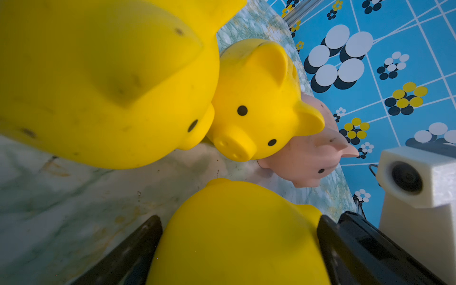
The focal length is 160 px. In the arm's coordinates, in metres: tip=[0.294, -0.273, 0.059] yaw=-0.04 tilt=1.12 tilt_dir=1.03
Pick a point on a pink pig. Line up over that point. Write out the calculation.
Pink pig: pixel (307, 158)
Where the gripper would land: (235, 224)
Error right in the picture ≈ 0.105 m
Error up in the picture ≈ 0.059 m
Picture right, in the arm's axes = (cos(yaw), sin(yaw)) = (cos(-0.04), sin(-0.04)) = (0.999, -0.040)
Picture up, in the arm's axes = (-sin(yaw), cos(yaw)) = (0.040, 0.999)
Move = error right · picture right + error up · picture up = 0.105 · (0.999, -0.040) + 0.059 · (0.040, 0.999) = (0.107, 0.055) m
Target = tip + move = (0.294, -0.273) + (0.107, 0.055) = (0.401, -0.218) m
Length of the move = √(0.107² + 0.055²) = 0.120 m
Lined up to begin with (within 0.02 m)? 0.120 ≥ 0.02, so no
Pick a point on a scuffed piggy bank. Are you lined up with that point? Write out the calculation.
Scuffed piggy bank: pixel (263, 115)
Where the gripper would land: (235, 224)
Error right in the picture ≈ 0.012 m
Error up in the picture ≈ 0.070 m
Picture right, in the arm's axes = (cos(yaw), sin(yaw)) = (cos(-0.04), sin(-0.04)) = (0.999, -0.040)
Picture up, in the arm's axes = (-sin(yaw), cos(yaw)) = (0.040, 0.999)
Move = error right · picture right + error up · picture up = 0.012 · (0.999, -0.040) + 0.070 · (0.040, 0.999) = (0.015, 0.069) m
Target = tip + move = (0.294, -0.273) + (0.015, 0.069) = (0.309, -0.204) m
Length of the move = √(0.015² + 0.069²) = 0.071 m
Lined up (within 0.02 m)? 0.071 ≥ 0.02, so no
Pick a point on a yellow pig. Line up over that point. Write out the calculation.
Yellow pig: pixel (110, 67)
Where the gripper would land: (235, 224)
Error right in the picture ≈ -0.078 m
Error up in the picture ≈ 0.041 m
Picture right, in the arm's axes = (cos(yaw), sin(yaw)) = (cos(-0.04), sin(-0.04)) = (0.999, -0.040)
Picture up, in the arm's axes = (-sin(yaw), cos(yaw)) = (0.040, 0.999)
Move = error right · picture right + error up · picture up = -0.078 · (0.999, -0.040) + 0.041 · (0.040, 0.999) = (-0.076, 0.044) m
Target = tip + move = (0.294, -0.273) + (-0.076, 0.044) = (0.218, -0.229) m
Length of the move = √((-0.076)² + 0.044²) = 0.088 m
Lined up to begin with (within 0.02 m)? 0.088 ≥ 0.02, so no
